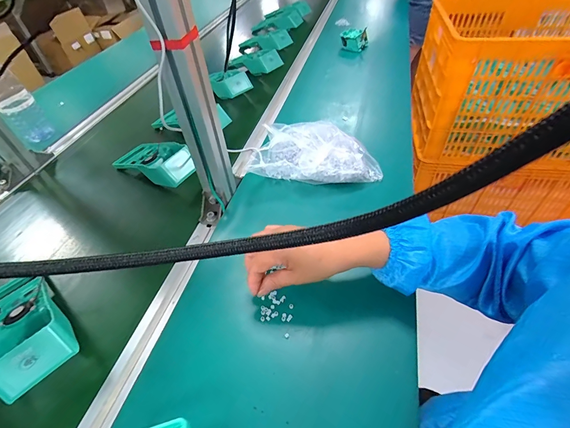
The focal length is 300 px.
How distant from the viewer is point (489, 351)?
21.61 inches

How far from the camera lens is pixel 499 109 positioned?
94.4cm

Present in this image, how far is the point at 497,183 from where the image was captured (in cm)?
111.6

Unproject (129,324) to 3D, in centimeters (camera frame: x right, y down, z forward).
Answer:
(-22.7, 16.1, 44.4)

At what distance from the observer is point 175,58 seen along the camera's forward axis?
0.345 m

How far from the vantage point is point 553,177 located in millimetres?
1056

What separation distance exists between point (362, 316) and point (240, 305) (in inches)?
6.12

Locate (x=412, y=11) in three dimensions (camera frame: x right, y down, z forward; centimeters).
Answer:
(59.8, -95.3, 142.8)

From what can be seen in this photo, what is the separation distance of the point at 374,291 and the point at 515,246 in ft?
0.524

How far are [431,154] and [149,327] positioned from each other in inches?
42.02

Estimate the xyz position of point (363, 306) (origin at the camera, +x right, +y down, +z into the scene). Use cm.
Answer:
(10.0, 11.7, 38.5)

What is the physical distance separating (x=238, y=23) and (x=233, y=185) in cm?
217.0

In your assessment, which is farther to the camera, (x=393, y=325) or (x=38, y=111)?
(x=38, y=111)

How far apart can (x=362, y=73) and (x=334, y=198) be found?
0.488m

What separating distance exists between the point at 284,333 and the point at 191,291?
146 millimetres

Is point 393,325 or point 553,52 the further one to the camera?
point 553,52

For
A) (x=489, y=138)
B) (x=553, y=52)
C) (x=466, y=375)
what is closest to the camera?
(x=466, y=375)

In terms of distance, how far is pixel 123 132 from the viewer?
0.793 meters

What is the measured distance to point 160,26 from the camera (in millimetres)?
321

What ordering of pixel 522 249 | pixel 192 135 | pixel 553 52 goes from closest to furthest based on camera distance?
pixel 522 249 → pixel 192 135 → pixel 553 52

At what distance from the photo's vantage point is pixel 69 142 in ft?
2.352

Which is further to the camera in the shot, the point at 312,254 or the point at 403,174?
the point at 403,174

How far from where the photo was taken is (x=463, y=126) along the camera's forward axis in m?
1.002
